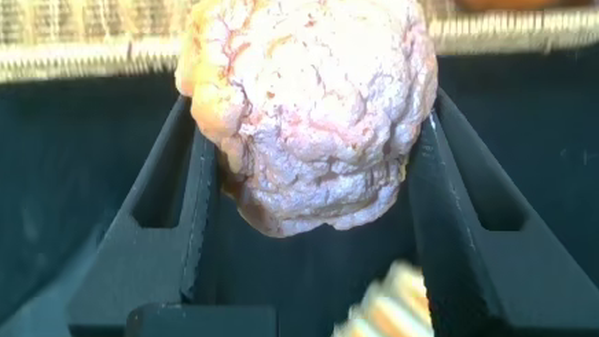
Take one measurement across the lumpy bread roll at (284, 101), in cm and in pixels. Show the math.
Physical size: about 4.7 cm
Opposite edges: (206, 137), (427, 36)
Apparent size = sqrt((427 - 206)^2 + (137 - 36)^2) = 243 px
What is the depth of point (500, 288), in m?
0.07
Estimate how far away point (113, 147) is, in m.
0.26
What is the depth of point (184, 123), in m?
0.10
